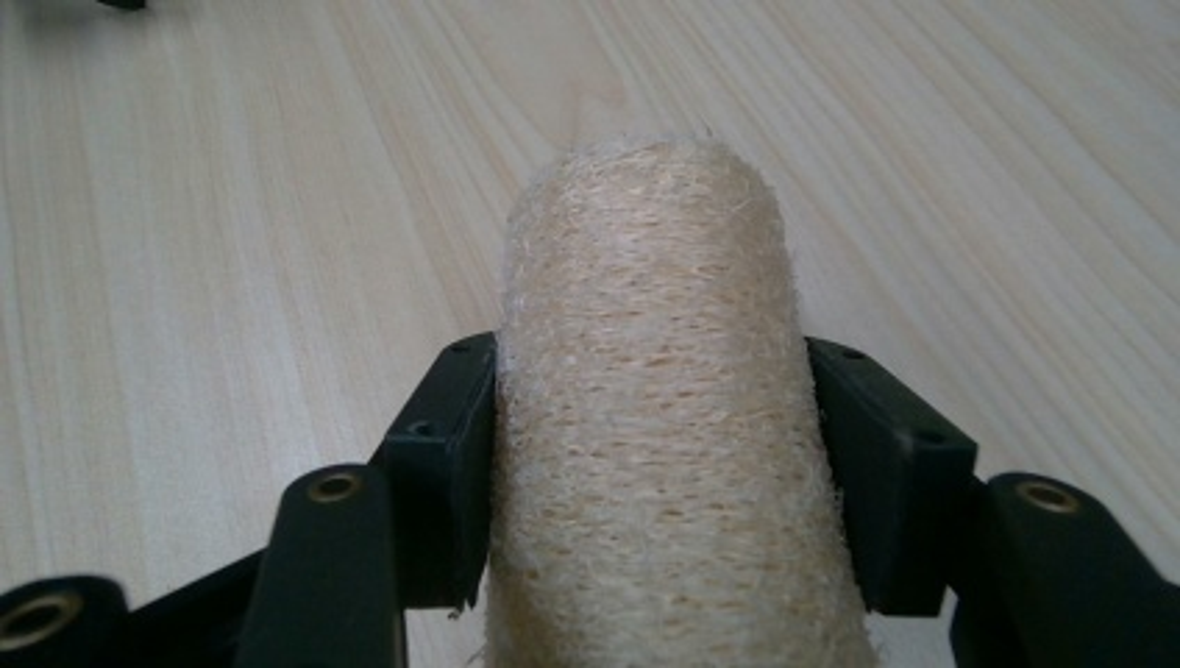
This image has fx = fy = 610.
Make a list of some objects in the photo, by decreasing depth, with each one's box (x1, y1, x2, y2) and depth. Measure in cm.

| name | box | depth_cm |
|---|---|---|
| black plastic object | [373, 334, 495, 610] | 7.4 |
| black plastic object | [807, 340, 977, 615] | 7.3 |
| black plastic object | [952, 473, 1180, 668] | 6.0 |
| black plastic object | [234, 465, 406, 668] | 5.7 |

